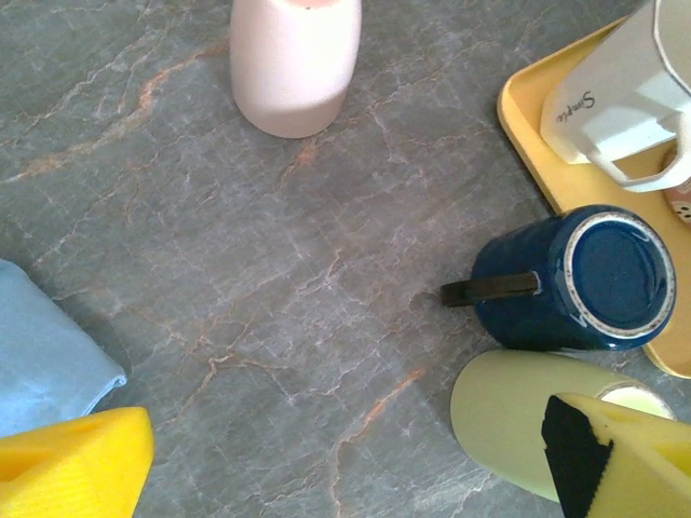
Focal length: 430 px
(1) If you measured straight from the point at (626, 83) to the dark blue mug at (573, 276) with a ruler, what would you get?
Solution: 0.124 m
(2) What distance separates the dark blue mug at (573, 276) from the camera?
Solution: 0.225 m
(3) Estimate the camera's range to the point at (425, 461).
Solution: 0.276 m
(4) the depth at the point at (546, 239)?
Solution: 0.237 m
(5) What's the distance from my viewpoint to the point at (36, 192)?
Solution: 0.259 m
